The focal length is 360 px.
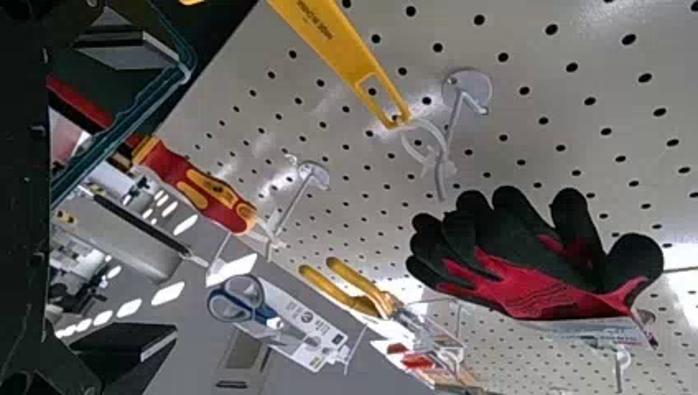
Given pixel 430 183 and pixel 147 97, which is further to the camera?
pixel 430 183

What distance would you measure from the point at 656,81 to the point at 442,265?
168 mm

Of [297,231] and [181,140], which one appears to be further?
[297,231]

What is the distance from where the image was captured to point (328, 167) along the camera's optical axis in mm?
343

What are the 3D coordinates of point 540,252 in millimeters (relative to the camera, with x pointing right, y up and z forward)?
(101, -30, 187)

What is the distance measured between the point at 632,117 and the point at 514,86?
7.8 cm

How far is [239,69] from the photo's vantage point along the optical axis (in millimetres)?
285

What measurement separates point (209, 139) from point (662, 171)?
0.38 metres

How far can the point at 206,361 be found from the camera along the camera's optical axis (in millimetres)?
2803

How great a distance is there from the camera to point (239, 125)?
334 millimetres

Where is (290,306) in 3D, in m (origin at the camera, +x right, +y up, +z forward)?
(-0.080, -0.151, 0.486)

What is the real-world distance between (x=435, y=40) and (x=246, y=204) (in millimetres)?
181

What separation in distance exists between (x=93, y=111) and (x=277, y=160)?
0.16m

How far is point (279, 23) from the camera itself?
0.25 meters

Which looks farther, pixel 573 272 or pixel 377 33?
pixel 377 33

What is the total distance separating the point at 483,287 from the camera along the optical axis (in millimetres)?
233

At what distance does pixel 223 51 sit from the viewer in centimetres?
27.8

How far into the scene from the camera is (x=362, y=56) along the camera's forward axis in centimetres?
16.2

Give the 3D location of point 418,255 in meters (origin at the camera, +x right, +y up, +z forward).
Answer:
(0.039, -0.033, 0.198)

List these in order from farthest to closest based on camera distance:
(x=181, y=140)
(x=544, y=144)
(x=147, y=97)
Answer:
1. (x=181, y=140)
2. (x=544, y=144)
3. (x=147, y=97)

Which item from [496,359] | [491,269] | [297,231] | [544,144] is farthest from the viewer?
[496,359]

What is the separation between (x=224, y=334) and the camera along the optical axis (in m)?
2.88
